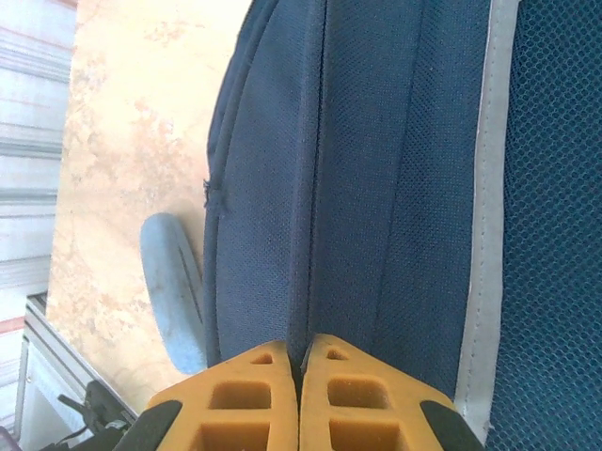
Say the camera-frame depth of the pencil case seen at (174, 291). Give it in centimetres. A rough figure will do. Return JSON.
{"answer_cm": 35}

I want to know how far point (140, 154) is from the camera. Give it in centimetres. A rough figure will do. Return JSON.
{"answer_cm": 42}

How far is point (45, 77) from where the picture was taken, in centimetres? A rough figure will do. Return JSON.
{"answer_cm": 47}

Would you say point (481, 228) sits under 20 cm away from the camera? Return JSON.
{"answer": true}

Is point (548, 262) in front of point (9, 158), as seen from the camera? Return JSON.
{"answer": true}

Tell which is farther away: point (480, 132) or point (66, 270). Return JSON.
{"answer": "point (66, 270)"}

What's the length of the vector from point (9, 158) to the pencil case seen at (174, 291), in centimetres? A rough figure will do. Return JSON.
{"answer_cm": 33}

